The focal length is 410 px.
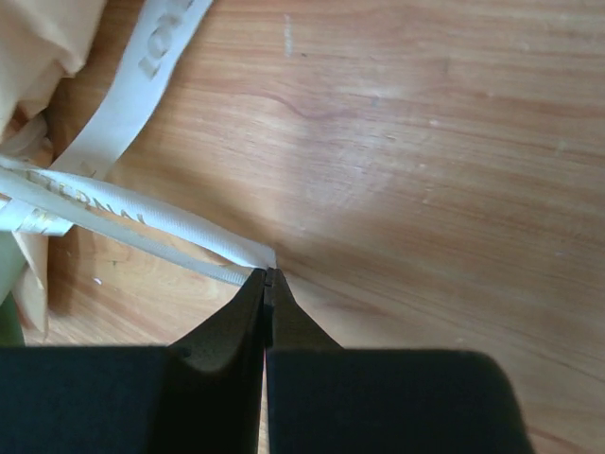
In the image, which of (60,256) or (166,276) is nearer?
(166,276)

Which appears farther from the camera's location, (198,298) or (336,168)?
(198,298)

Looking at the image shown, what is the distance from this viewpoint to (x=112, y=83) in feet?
0.503

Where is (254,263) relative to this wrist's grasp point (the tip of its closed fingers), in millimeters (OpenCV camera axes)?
(-5, -5, 0)

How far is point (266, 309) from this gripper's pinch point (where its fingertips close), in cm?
4.5

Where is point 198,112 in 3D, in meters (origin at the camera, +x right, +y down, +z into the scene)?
(-0.039, -0.042, 0.148)

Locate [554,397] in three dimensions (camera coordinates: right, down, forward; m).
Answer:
(0.073, 0.049, 0.120)

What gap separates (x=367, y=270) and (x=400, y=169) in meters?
0.036

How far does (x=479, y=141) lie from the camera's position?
0.349ft

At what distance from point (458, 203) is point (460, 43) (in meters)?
0.041

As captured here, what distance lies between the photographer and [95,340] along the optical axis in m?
0.251

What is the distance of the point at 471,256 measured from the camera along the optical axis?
0.118 metres

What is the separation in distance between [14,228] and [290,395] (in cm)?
20.5

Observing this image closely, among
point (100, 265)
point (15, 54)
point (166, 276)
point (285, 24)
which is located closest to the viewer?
point (285, 24)

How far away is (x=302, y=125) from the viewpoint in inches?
5.10

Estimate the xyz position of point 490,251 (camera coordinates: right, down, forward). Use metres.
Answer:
(0.052, 0.007, 0.114)

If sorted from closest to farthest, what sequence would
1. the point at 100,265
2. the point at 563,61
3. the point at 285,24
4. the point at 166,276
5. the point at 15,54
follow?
the point at 563,61 → the point at 285,24 → the point at 15,54 → the point at 166,276 → the point at 100,265

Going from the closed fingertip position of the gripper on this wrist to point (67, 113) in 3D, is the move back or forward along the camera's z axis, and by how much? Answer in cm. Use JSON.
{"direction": "forward", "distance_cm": 3.9}

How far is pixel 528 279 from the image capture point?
112mm

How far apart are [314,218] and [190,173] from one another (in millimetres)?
56

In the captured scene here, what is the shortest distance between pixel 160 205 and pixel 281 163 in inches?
2.12

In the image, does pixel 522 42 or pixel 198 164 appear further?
pixel 198 164

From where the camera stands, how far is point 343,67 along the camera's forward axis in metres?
0.117

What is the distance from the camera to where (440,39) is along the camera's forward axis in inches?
4.04

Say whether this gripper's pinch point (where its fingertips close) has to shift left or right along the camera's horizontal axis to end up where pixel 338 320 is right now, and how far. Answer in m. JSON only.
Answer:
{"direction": "right", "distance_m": 0.025}

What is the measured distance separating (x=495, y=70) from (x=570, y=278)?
56mm

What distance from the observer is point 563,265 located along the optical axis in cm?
10.7
